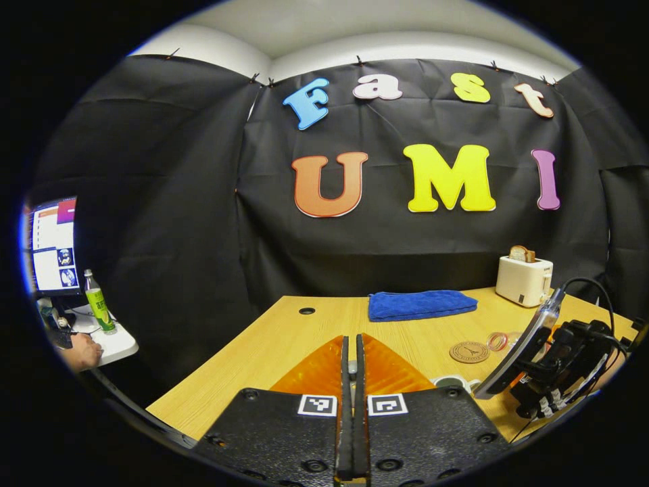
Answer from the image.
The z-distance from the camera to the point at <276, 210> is 855 millimeters.
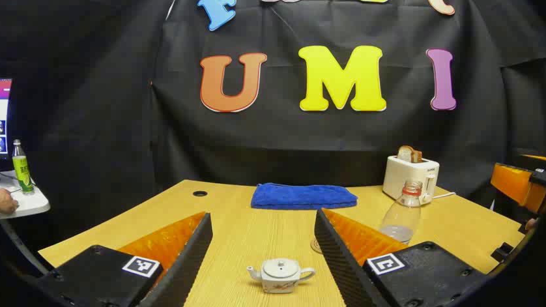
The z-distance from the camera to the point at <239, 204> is 636 millimeters.
